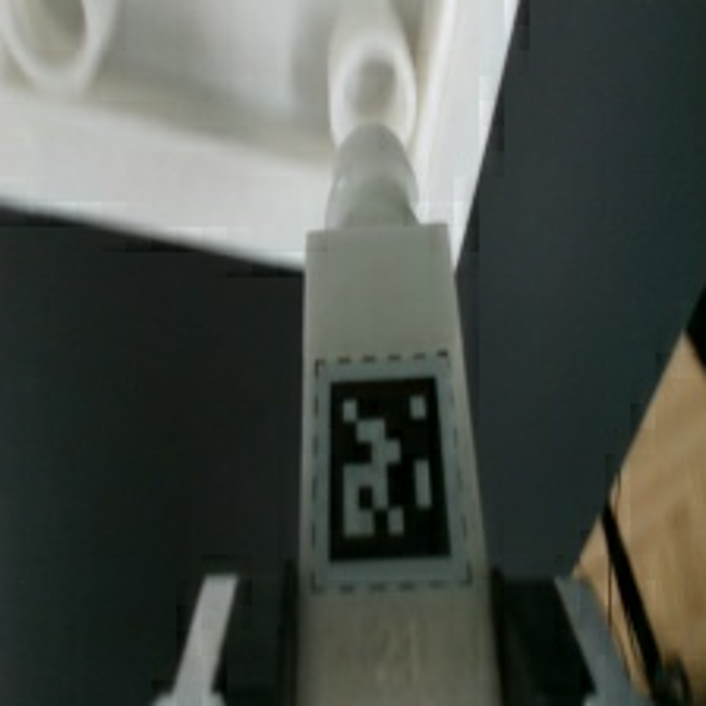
Question: Determine whether the spot at pixel (237, 33) is positioned at a distance of less than 14 cm from the camera. Answer yes or no.
Answer: No

Question: Quick check: how far is the spot at pixel (644, 509) from the spot at pixel (133, 70) (cm)? Reply in plain English.
Answer: Estimated: 164.4 cm.

Question: How far back from the lens is the spot at pixel (67, 395) (cm)? Reply in plain English.
Answer: Approximately 26.9 cm.

Question: Estimate how far from the lens the spot at pixel (631, 386) is. Use cm. Reply in plain English.
Answer: I'd estimate 29.7 cm.

Question: i need the depth for the spot at pixel (288, 521)
Use cm. Reply in plain English.
Answer: Roughly 32.2 cm from the viewpoint.

